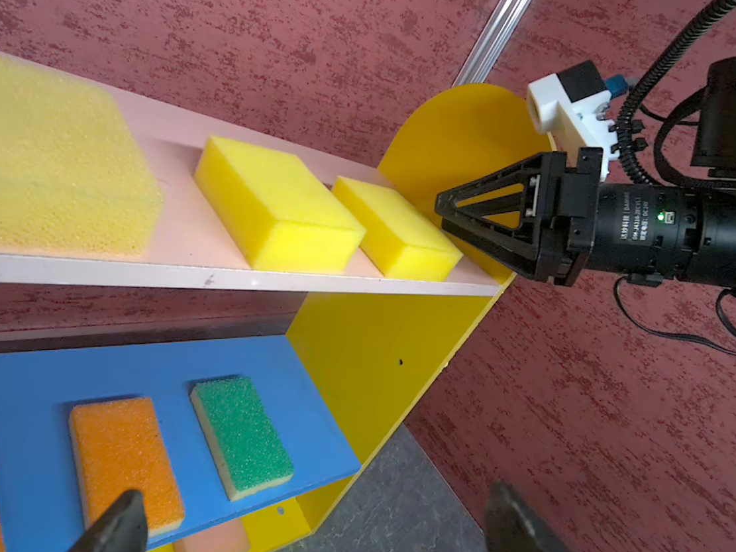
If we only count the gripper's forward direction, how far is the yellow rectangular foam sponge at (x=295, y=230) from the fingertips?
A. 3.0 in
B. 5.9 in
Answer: B. 5.9 in
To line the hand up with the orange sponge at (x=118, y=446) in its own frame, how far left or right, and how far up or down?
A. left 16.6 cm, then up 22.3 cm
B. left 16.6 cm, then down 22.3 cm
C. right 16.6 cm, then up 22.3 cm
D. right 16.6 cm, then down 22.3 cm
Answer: B. left 16.6 cm, then down 22.3 cm
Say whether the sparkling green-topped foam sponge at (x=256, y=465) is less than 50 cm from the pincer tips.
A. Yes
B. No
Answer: A. Yes
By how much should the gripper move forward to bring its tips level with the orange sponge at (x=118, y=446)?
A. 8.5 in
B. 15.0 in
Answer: A. 8.5 in
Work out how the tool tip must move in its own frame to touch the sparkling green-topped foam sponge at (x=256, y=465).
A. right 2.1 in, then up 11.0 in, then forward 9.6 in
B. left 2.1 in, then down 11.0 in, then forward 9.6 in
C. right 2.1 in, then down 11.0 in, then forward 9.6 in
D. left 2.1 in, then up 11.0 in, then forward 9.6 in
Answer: B. left 2.1 in, then down 11.0 in, then forward 9.6 in
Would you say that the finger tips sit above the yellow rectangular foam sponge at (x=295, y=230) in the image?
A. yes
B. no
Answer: B. no
